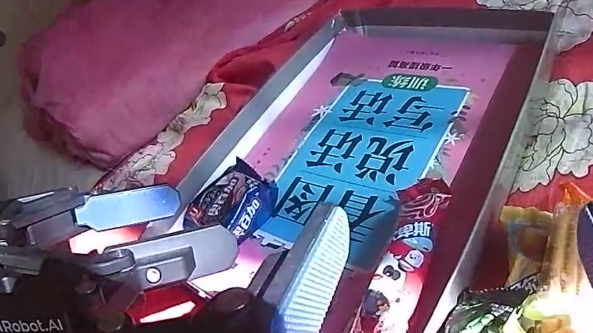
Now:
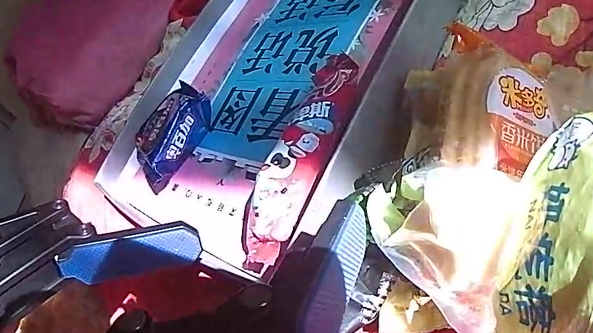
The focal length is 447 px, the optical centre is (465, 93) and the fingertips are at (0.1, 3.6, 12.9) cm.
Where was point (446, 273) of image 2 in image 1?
out of view
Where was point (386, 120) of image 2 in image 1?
[479, 245]
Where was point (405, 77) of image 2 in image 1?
[500, 210]
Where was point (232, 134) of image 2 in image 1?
[300, 225]
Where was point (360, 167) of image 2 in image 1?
[461, 284]
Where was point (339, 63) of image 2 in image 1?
[433, 186]
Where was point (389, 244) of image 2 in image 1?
out of view
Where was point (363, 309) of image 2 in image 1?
out of view
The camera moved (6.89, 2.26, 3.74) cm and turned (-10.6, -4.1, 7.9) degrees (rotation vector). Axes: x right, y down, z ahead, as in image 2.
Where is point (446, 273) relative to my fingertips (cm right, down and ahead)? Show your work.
Same point in image 1: out of view, so can't triangulate
Depth by eye ≈ 11.1 cm
Right of the camera ≈ -0.5 cm
Down from the camera ≈ 4.8 cm
From the fingertips = (right, down, depth) − fingertips = (-0.5, 4.8, 11.1) − (0.1, 3.6, 12.9) = (-0.6, 1.2, -1.8) cm
Would the fingertips close on that exact spot? yes
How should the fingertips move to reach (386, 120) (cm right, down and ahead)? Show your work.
Same point in image 1: (479, 245)
Lens distortion: small
Corrected for the turn = (479, 245) rotated by (10.6, 4.1, -7.9) degrees = (524, 153)
Disparity in x = 524 − 386 = 138 px
Pixels from centre = 524 − 465 = 59 px
Depth = (focal length × move right − pixels from centre × move ahead) / disparity = (447 × 6.89 − 59 × 3.74) / 138 = (3079.83 − 220.66) / 138 = 2859.17 / 138 = 20.7 cm
Right of the camera = (x − centre x) × depth / focal length = (386 − 465) × 20.7 / 447 = -3.7 cm
Down from the camera = (y − centre y) × depth / focal length = (120 − 93) × 20.7 / 447 = 1.3 cm
From the fingertips = (right, down, depth) − fingertips = (-3.7, 1.3, 20.7) − (0.1, 3.6, 12.9) = (-3.8, -2.3, 7.8) cm
Would the fingertips close on that exact spot? no
